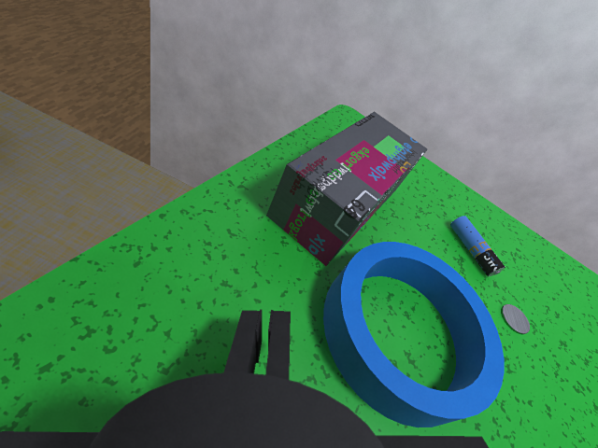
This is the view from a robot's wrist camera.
the point at 177,58 to the battery at 477,246 straight line ... 53.7 cm.
the coin at 515,319 to the box at 342,184 straight line ... 16.3 cm.
the point at 366,133 to the point at 513,239 straight line ... 17.9 cm.
